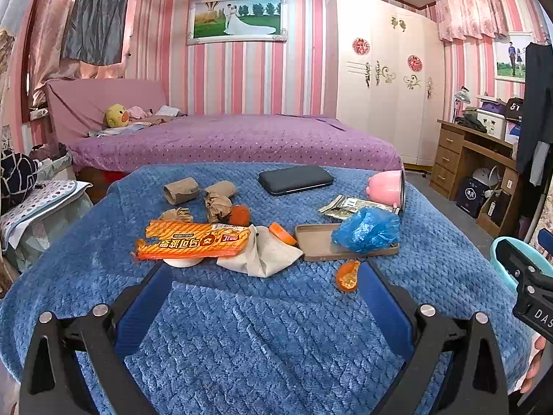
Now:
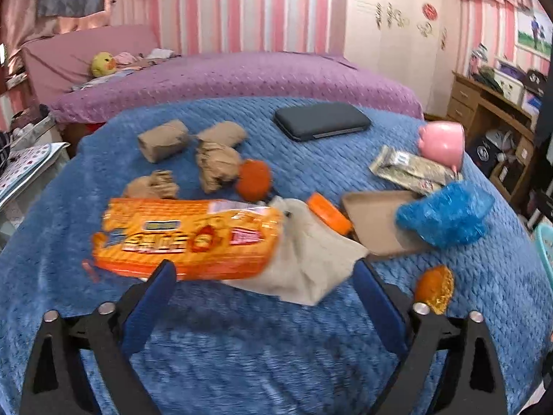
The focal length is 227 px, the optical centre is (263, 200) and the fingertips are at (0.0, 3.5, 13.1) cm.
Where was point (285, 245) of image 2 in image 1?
[251, 246]
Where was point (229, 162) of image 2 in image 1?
[224, 205]
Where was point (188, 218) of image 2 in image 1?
[199, 232]
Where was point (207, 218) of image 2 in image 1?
[210, 231]
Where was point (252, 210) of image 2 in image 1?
[235, 228]
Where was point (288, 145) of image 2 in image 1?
[267, 198]
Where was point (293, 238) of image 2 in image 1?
[258, 245]
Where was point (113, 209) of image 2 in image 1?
[152, 226]
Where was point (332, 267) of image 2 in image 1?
[278, 259]
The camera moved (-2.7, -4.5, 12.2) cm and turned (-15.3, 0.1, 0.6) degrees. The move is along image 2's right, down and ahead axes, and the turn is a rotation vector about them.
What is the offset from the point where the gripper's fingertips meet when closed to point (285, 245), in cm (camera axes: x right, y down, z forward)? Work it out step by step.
Same point in image 1: (251, 246)
Lens distortion: small
Corrected for the turn = (251, 246) rotated by (15.3, -0.1, -0.6) degrees = (251, 185)
Parallax in y = 185 - 245 = -60 px
Pixels from centre = 185 - 200 = -15 px
Depth = (focal length * move down - pixels from centre * move ahead) / parallax = (227 * (-4.5) - (-15) * 12.2) / (-60) = (-1021.5 - (-183)) / (-60) = -838.5 / (-60) = 14.0 cm
Right of the camera = (x - centre x) * depth / focal length = (285 - 263) * 14.0 / 227 = 1.4 cm
Down from the camera = (y - centre y) * depth / focal length = (245 - 200) * 14.0 / 227 = 2.8 cm
Offset = (right, down, depth) - fingertips = (1.4, 2.8, 14.0) - (0.0, 3.5, 13.1) = (1.4, -0.7, 0.9) cm
Between the fingers? maybe
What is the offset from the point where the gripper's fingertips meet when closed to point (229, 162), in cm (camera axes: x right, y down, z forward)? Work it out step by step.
Same point in image 1: (224, 205)
Lens distortion: small
Corrected for the turn = (224, 205) rotated by (15.3, -0.1, -0.6) degrees = (222, 144)
Parallax in y = 144 - 162 = -18 px
Pixels from centre = 144 - 200 = -56 px
Depth = (focal length * move down - pixels from centre * move ahead) / parallax = (227 * (-4.5) - (-56) * 12.2) / (-18) = (-1021.5 - (-683.2)) / (-18) = -338.3 / (-18) = 18.8 cm
Right of the camera = (x - centre x) * depth / focal length = (229 - 263) * 18.8 / 227 = -2.8 cm
Down from the camera = (y - centre y) * depth / focal length = (162 - 200) * 18.8 / 227 = -3.1 cm
Offset = (right, down, depth) - fingertips = (-2.8, -3.1, 18.8) - (0.0, 3.5, 13.1) = (-2.8, -6.6, 5.7) cm
Between the fingers? no
